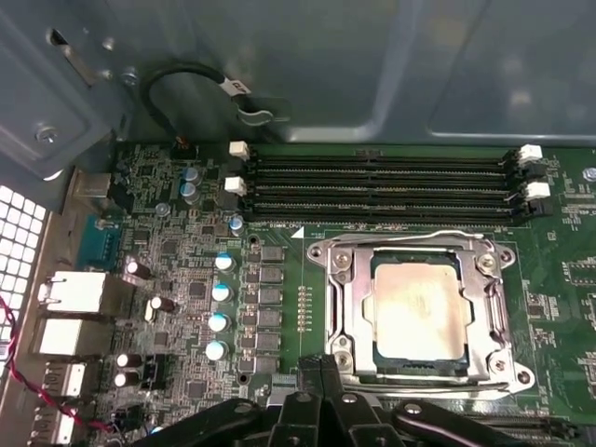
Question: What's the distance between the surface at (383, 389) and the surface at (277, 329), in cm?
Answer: 5.4

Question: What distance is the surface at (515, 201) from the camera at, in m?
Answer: 0.183

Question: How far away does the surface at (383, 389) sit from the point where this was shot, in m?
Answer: 0.161

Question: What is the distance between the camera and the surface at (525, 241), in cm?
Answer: 18.5

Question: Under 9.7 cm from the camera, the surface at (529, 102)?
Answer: no

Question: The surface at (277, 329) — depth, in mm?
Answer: 174

